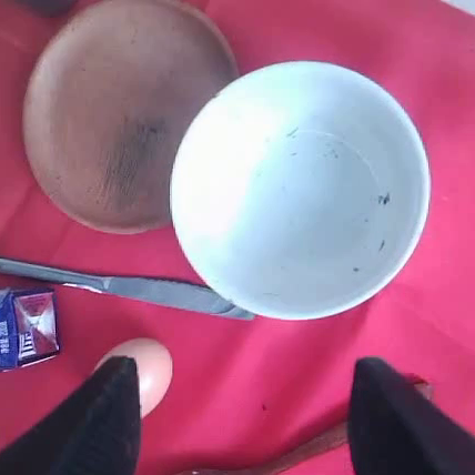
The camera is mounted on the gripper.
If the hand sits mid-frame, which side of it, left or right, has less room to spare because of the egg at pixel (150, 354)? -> Left
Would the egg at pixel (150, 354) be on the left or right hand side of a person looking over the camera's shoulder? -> Left
